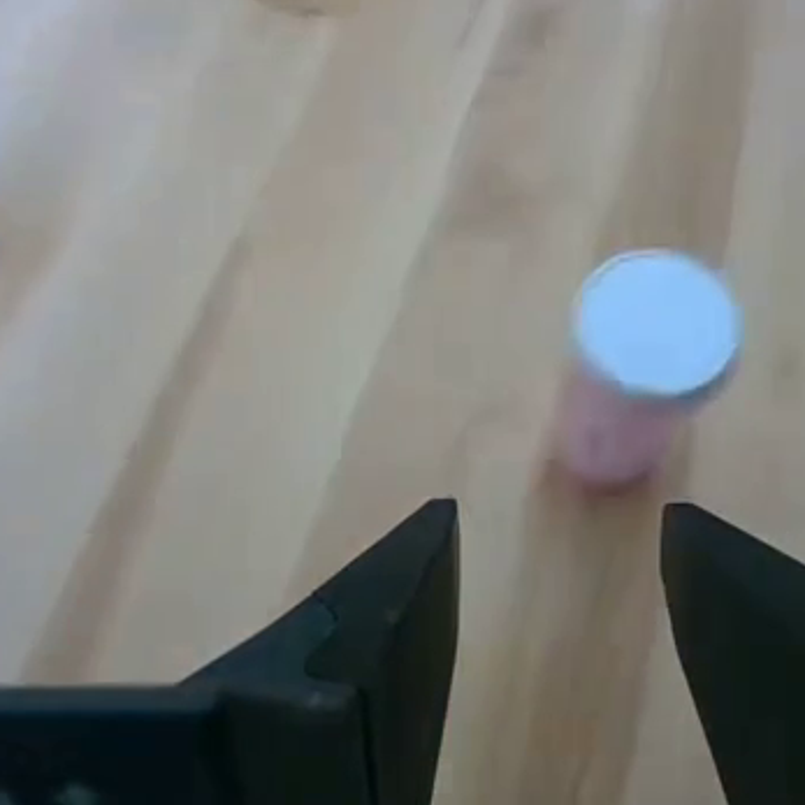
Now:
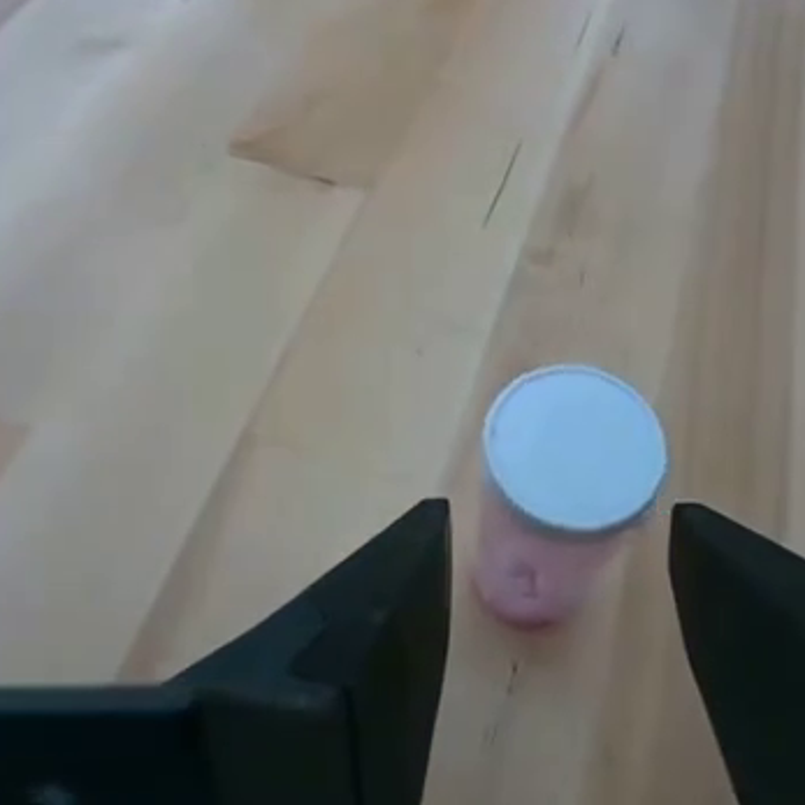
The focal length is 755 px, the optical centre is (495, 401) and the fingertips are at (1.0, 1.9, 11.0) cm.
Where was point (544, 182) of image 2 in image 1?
[506, 13]
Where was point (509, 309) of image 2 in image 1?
[473, 120]
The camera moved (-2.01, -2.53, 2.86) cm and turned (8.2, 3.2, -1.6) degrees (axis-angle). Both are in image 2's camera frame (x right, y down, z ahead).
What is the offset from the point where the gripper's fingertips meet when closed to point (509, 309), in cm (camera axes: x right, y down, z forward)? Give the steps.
In image 1: (473, 120)
Lens distortion: small
With the camera's turn undone = (473, 120) rotated by (-8.2, -3.2, 1.6) degrees = (438, 236)
Parallax in y = 236 - 309 = -73 px
Pixels from centre = 236 - 401 = -165 px
Depth = (focal length * move down - pixels from centre * move ahead) / parallax = (755 * (-2.53) - (-165) * 2.86) / (-73) = (-1910.15 - (-471.9)) / (-73) = -1438.25 / (-73) = 19.7 cm
Right of the camera = (x - centre x) * depth / focal length = (509 - 495) * 19.7 / 755 = 0.4 cm
Down from the camera = (y - centre y) * depth / focal length = (309 - 401) * 19.7 / 755 = -2.4 cm
From the fingertips = (right, down, depth) - fingertips = (0.4, -2.4, 19.7) - (1.0, 1.9, 11.0) = (-0.6, -4.3, 8.7) cm
Would the fingertips close on that exact spot? no
